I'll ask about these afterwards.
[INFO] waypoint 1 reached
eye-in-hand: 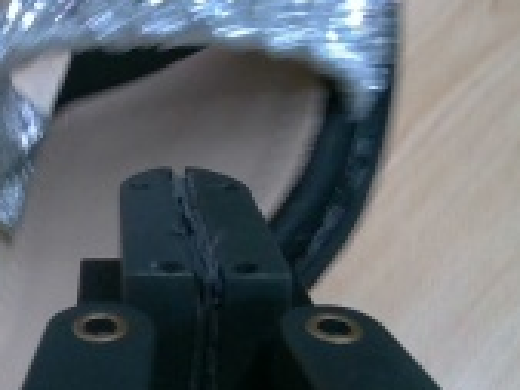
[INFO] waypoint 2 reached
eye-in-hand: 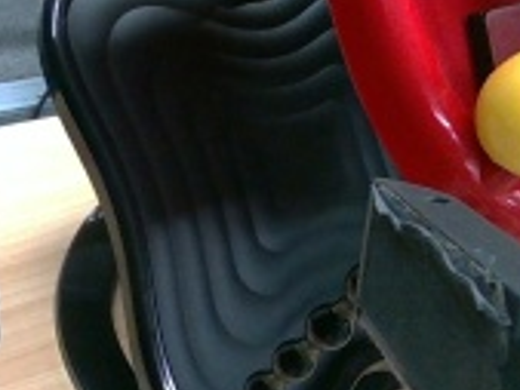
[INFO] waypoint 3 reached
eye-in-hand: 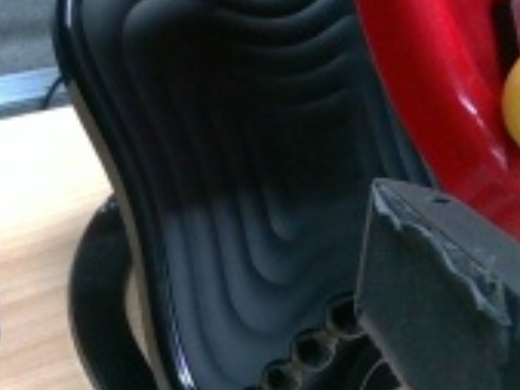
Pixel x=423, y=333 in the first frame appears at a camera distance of 8.2 in.
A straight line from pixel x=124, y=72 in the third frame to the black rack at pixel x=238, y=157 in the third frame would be 3.2 in long.
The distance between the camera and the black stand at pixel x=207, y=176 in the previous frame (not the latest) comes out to 14.8 in.
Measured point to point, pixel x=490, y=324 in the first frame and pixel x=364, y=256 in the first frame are 1.8 in apart.
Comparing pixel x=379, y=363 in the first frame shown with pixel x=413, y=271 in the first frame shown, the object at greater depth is pixel x=413, y=271 in the first frame shown.
